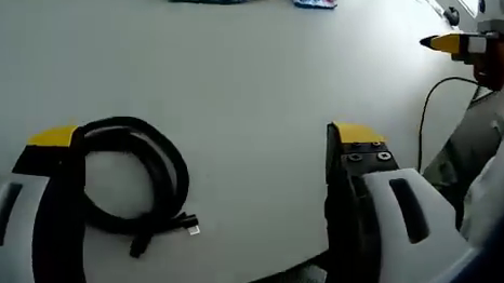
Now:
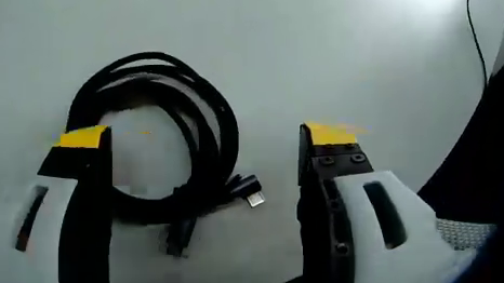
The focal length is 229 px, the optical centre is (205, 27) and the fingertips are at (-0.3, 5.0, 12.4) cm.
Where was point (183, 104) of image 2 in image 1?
[151, 155]
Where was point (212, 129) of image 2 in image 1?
[170, 176]
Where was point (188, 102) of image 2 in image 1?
[156, 154]
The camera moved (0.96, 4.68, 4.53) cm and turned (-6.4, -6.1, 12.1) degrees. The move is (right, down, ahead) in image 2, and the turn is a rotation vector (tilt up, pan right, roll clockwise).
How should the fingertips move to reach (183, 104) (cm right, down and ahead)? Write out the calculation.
Match in image 1: (151, 155)
Lens distortion: too large to triangulate
Estimated depth ≈ 13.7 cm
Right of the camera ≈ -1.4 cm
Down from the camera ≈ 4.8 cm
From the fingertips = (right, down, depth) - fingertips = (-1.4, 4.8, 13.7) - (-0.3, 5.0, 12.4) = (-1.1, -0.2, 1.3) cm
Between the fingers? maybe
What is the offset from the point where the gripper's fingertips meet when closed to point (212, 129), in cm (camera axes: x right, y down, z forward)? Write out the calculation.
Match in image 1: (170, 176)
Lens distortion: too large to triangulate
Estimated depth ≈ 12.9 cm
Right of the camera ≈ 0.4 cm
Down from the camera ≈ 6.1 cm
From the fingertips = (right, down, depth) - fingertips = (0.4, 6.1, 12.9) - (-0.3, 5.0, 12.4) = (0.7, 1.1, 0.5) cm
Between the fingers? maybe
